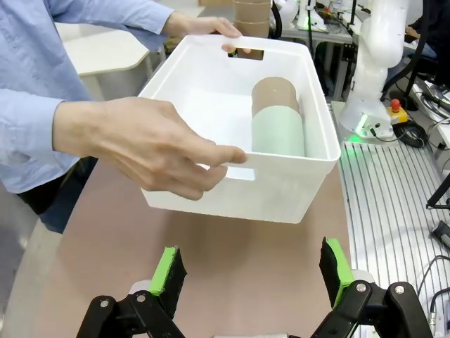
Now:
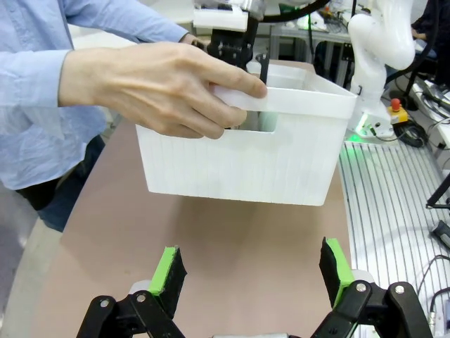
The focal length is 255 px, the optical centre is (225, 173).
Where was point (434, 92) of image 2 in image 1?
[434, 92]
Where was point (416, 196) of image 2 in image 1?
[416, 196]
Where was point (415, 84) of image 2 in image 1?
[415, 85]
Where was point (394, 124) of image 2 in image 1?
[393, 125]
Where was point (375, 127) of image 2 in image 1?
[375, 127]
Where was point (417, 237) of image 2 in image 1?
[417, 237]
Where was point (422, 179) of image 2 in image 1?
[423, 179]
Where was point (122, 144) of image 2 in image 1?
hidden
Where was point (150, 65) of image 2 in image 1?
moved
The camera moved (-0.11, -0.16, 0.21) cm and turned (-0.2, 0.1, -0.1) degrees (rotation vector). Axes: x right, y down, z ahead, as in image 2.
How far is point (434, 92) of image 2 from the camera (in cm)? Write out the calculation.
Match in image 1: (434, 92)
Lens distortion: too large to triangulate
Estimated depth ≈ 83.0 cm
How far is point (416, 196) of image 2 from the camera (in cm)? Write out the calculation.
Match in image 1: (416, 196)
Lens distortion: too large to triangulate
Estimated depth ≈ 65.4 cm
